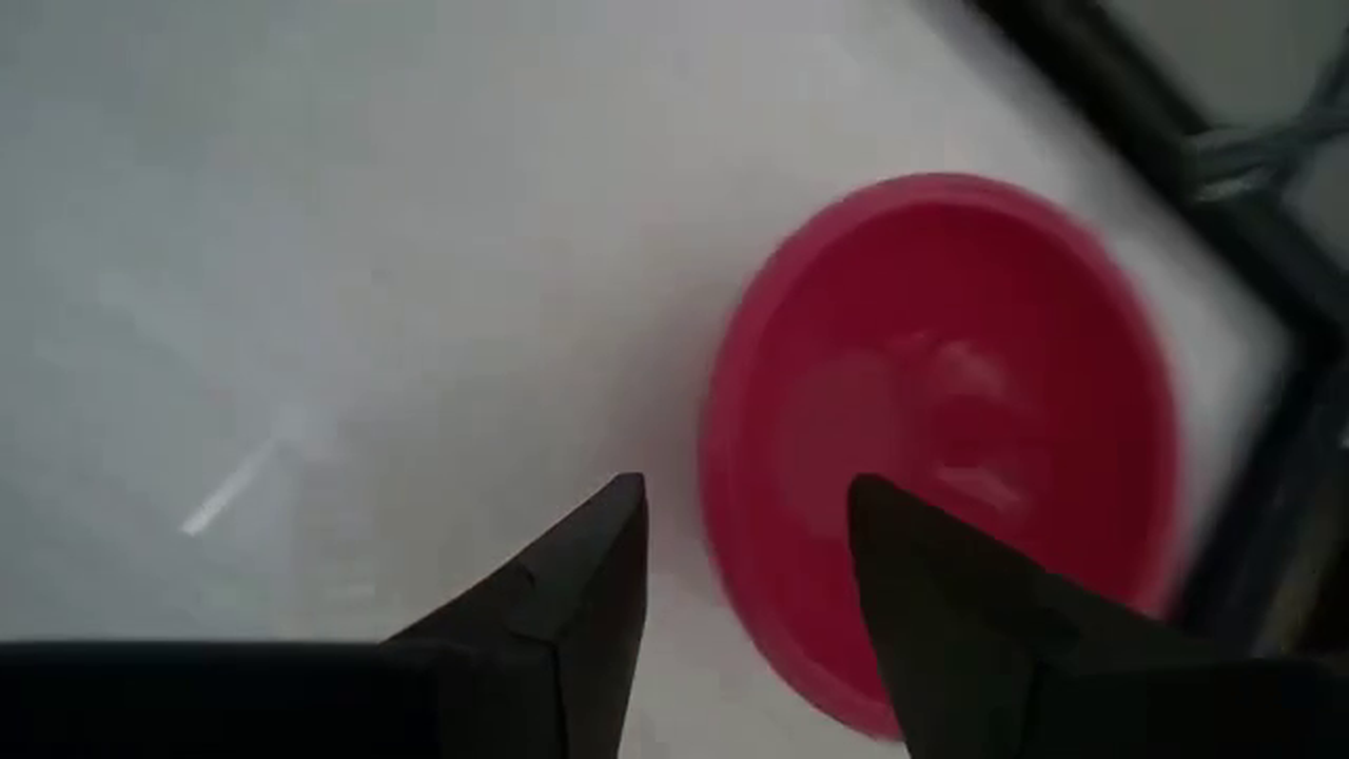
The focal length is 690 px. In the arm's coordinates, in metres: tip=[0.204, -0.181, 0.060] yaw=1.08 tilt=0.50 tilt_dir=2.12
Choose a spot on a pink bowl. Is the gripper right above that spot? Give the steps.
Pink bowl: at (951, 431)
Where the gripper would land: (696, 485)
Offset right in the picture ≈ 0.081 m
Offset up in the picture ≈ 0.010 m
Picture right, in the arm's axes = (cos(yaw), sin(yaw)) = (cos(1.08), sin(1.08)) = (0.471, 0.882)
Picture up, in the arm's axes = (-sin(yaw), cos(yaw)) = (-0.882, 0.471)
Move = offset right × picture right + offset up × picture up = 0.081 × (0.471, 0.882) + 0.010 × (-0.882, 0.471) = (0.029, 0.076) m
Goal = tip + move = (0.204, -0.181) + (0.029, 0.076) = (0.233, -0.105) m
Distance to move = √(0.029² + 0.076²) = 0.081 m
Lined up (within 0.02 m)? 0.081 ≥ 0.02, so no
